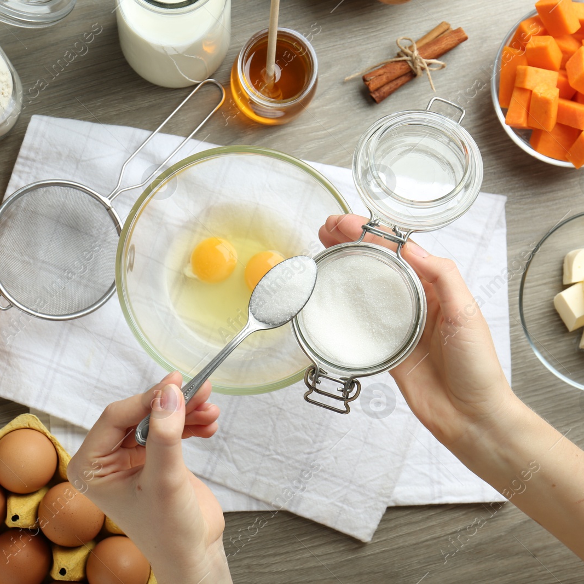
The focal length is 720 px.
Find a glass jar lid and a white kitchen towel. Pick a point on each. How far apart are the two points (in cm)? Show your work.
Glass jar lid: pixel (417, 169), depth ~ 45.1 cm
White kitchen towel: pixel (252, 427), depth ~ 50.0 cm
Difference in the image plane ~ 19.9 cm
Depth difference = 50.0 - 45.1 = 4.9 cm
Distance = sqrt(difference in the image plane**2 + depth difference**2) = sqrt(19.9**2 + 4.9**2) = 20.5 cm
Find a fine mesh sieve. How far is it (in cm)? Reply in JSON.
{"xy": [63, 240], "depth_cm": 51.5}
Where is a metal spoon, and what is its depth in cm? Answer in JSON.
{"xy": [261, 315], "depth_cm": 39.2}
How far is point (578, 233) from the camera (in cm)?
51.6
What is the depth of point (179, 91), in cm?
51.2
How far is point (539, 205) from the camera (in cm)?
51.7
